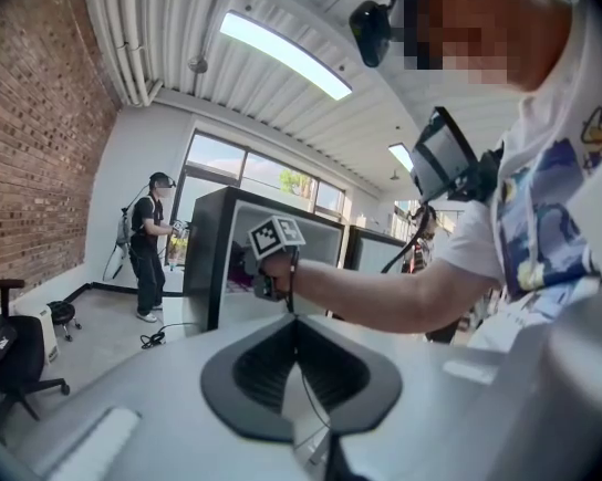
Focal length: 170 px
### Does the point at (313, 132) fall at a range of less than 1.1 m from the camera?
No.

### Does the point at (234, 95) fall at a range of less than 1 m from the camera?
No.

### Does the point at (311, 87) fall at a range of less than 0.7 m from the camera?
No.

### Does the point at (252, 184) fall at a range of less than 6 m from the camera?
Yes.

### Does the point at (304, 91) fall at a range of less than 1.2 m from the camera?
No.

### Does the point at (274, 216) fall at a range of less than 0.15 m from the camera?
No.

